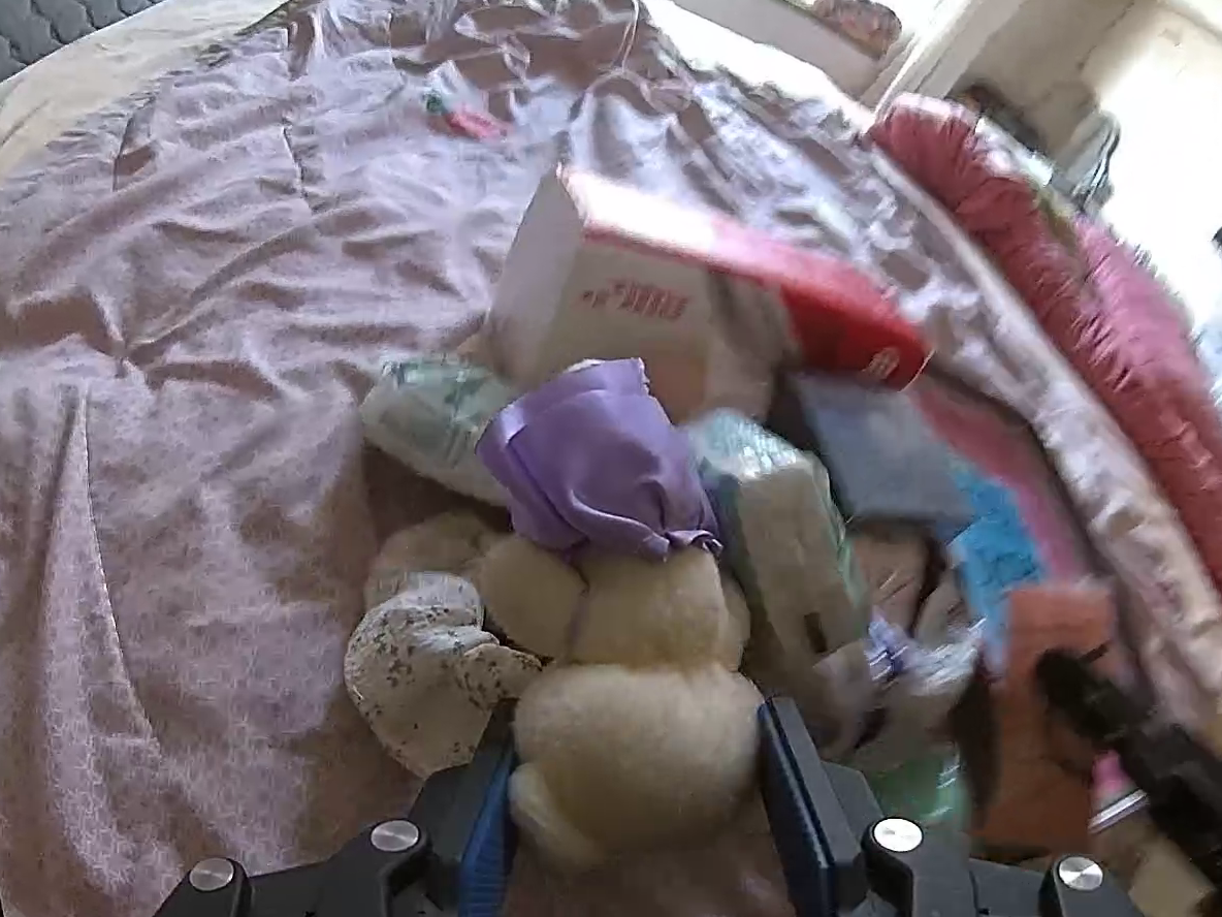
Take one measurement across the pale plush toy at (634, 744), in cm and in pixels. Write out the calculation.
Actual span ≈ 5.3 cm
Edge pixels: (601, 554), (653, 848)
Span in the image = √((653 − 601)² + (848 − 554)²) = 299 px
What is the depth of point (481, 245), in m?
0.283
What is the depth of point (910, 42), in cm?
213.0
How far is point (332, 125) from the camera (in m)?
0.286
